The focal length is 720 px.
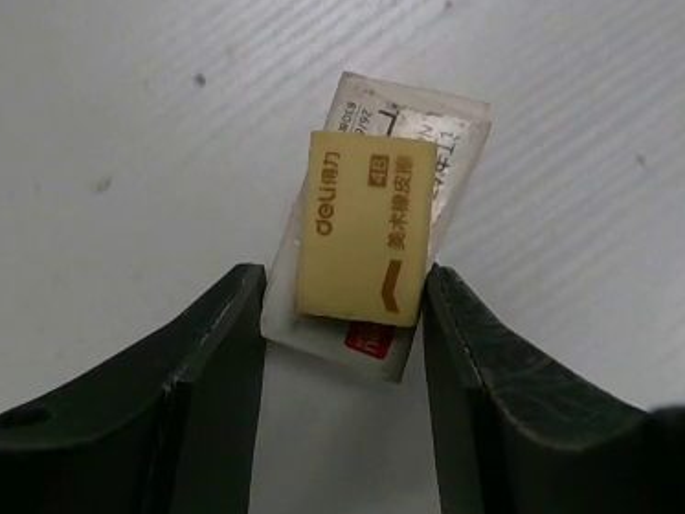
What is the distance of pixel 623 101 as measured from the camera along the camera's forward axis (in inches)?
6.02

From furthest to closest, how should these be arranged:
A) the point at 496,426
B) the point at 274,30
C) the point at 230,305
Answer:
the point at 274,30 > the point at 230,305 > the point at 496,426

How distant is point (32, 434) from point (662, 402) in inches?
5.33

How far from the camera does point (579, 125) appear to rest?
0.502ft

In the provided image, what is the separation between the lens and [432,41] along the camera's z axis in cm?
15.1

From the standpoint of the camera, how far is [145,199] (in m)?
0.152

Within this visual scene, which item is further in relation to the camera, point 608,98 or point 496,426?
point 608,98

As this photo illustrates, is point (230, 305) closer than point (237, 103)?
Yes

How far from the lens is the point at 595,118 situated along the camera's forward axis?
153mm

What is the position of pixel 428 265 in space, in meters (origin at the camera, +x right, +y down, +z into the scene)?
(0.016, 0.001, 0.136)

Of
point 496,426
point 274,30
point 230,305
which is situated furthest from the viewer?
point 274,30

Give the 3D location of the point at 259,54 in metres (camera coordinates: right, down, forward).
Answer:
(-0.017, -0.043, 0.150)

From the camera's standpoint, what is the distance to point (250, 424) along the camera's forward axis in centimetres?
12.7

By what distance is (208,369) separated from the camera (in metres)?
0.096

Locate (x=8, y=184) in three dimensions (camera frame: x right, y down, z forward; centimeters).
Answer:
(-6.9, -1.5, 15.1)

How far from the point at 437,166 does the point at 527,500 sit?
8.8 centimetres

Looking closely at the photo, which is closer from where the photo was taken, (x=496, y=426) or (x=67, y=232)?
(x=496, y=426)

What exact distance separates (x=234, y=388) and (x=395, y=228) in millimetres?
38

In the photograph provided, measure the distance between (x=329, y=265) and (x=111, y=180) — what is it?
0.055 meters

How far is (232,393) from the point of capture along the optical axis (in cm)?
11.2

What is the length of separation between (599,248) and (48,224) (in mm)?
118

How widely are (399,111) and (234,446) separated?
0.066 meters

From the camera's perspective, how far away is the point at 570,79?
6.00 inches
